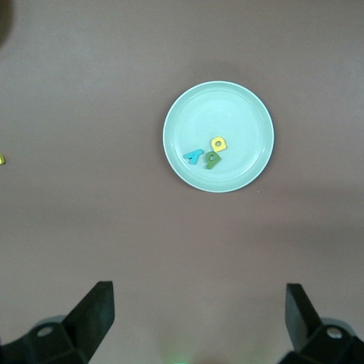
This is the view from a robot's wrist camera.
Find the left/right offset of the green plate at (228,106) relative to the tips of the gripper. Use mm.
Compared with the fingertips, the green plate at (228,106) sits off to the side by 27 mm right.

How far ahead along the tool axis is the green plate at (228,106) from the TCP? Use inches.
In the gripper's forward direction, the gap from the tips to the green plate at (228,106) measures 15.3 in.

